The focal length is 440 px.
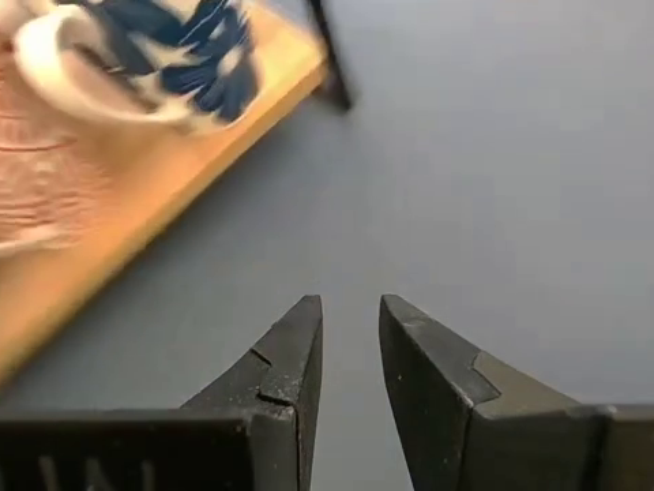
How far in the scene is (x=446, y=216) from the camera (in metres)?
0.237

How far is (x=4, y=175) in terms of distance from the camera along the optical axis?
0.197 meters

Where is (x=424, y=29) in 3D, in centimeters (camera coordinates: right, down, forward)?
(6.4, -14.2, 29.3)

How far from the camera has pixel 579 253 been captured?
8.33 inches

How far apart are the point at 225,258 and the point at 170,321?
48mm

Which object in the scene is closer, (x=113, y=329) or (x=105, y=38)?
(x=105, y=38)

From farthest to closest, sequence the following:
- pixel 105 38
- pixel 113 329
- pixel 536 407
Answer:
1. pixel 113 329
2. pixel 105 38
3. pixel 536 407

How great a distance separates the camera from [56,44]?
164 mm

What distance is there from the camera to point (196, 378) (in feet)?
0.781

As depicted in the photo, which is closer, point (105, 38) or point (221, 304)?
point (105, 38)

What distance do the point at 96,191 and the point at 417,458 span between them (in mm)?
221

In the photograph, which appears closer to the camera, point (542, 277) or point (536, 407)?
point (536, 407)

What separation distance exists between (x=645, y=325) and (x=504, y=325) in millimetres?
57

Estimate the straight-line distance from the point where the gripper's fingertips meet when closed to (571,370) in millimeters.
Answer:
134

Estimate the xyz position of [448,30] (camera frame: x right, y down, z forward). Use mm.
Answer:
(78, -138, 286)

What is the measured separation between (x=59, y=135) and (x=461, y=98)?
8.60 inches

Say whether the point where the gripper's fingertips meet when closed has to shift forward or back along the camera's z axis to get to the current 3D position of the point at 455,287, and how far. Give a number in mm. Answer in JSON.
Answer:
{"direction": "forward", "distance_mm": 111}

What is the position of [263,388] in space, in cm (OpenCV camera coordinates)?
(-0.9, 2.0, 6.2)

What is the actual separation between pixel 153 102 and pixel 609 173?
0.743 feet

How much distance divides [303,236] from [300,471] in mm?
195

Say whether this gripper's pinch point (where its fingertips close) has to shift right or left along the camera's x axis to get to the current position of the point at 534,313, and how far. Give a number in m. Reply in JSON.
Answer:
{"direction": "right", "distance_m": 0.088}

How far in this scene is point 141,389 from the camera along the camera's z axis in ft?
0.803

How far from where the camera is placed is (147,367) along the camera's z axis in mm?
249

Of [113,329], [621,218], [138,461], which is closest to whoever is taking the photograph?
[138,461]

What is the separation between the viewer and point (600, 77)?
9.62 inches

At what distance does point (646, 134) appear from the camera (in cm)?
22.5

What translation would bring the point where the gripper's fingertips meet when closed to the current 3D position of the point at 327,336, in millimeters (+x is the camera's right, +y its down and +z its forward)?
(-8, 28, 119)
